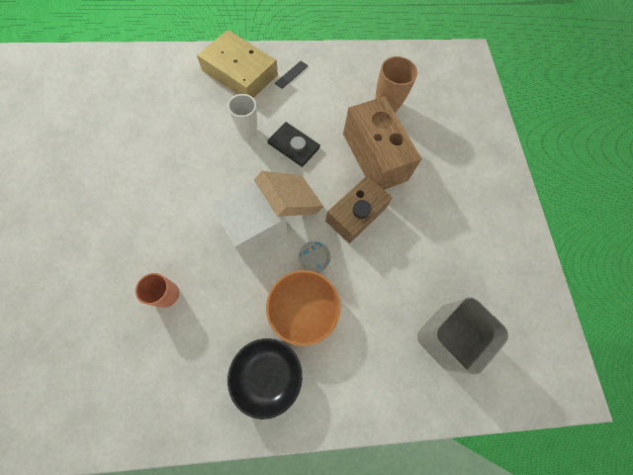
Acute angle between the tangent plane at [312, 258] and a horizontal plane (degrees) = 0°
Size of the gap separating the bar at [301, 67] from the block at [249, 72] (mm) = 10 millimeters
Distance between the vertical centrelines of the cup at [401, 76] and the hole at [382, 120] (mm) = 100 millimeters
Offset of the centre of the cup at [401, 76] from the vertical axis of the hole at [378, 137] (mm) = 135 millimeters
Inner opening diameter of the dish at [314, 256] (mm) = 50 millimeters
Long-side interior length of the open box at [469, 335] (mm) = 80 millimeters
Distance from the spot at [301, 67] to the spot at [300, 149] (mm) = 206 millimeters
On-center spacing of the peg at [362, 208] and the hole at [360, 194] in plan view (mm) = 30 millimeters
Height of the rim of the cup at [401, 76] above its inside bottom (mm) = 84 millimeters
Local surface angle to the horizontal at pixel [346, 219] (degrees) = 1°
